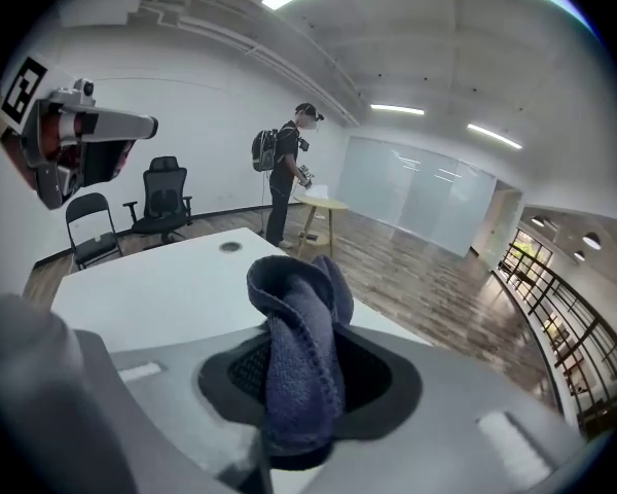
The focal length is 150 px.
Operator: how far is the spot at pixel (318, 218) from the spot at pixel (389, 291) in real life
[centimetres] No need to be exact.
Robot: 215 centimetres
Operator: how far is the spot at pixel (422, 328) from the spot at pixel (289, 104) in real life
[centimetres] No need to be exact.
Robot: 388 centimetres
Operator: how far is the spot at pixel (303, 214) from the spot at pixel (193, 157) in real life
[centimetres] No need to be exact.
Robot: 226 centimetres
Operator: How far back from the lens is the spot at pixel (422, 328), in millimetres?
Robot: 1056 millimetres
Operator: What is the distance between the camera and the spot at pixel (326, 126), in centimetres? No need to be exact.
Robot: 328 centimetres
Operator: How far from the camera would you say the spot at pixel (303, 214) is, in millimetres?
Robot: 3320 millimetres
